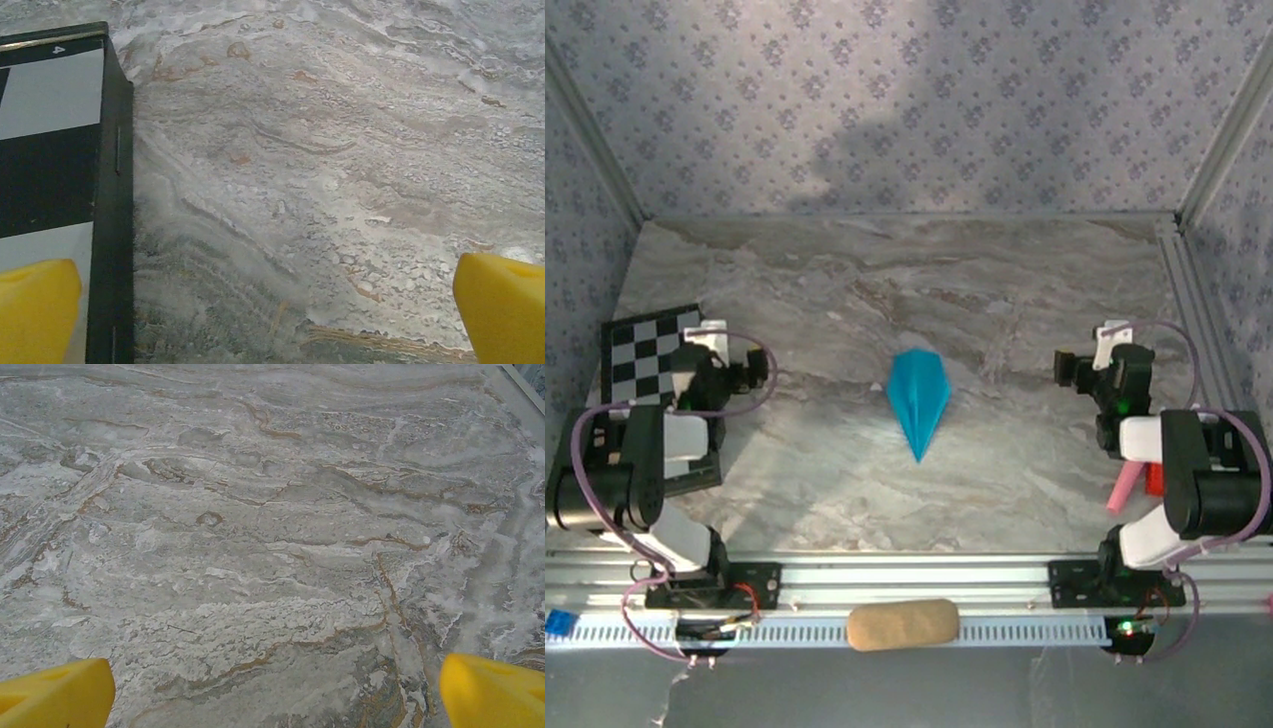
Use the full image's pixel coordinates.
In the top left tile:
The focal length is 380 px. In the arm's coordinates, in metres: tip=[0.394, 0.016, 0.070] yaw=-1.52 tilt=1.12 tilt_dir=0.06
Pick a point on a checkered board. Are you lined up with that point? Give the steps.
Checkered board: at (24, 165)
Where the gripper would land if lowered straight down: (265, 325)
Error right in the image ≈ -0.084 m
Error up in the image ≈ 0.042 m
Image right, in the arm's axes = (cos(yaw), sin(yaw)) = (cos(-1.52), sin(-1.52)) = (0.051, -0.999)
Image up, in the arm's axes = (-sin(yaw), cos(yaw)) = (0.999, 0.051)
Move = error right · image right + error up · image up = -0.084 · (0.051, -0.999) + 0.042 · (0.999, 0.051) = (0.038, 0.086) m
New position = tip + move = (0.394, 0.016) + (0.038, 0.086) = (0.432, 0.102) m
Length of the move = √(0.038² + 0.086²) = 0.094 m
Lined up (within 0.02 m)? 0.094 ≥ 0.02, so no
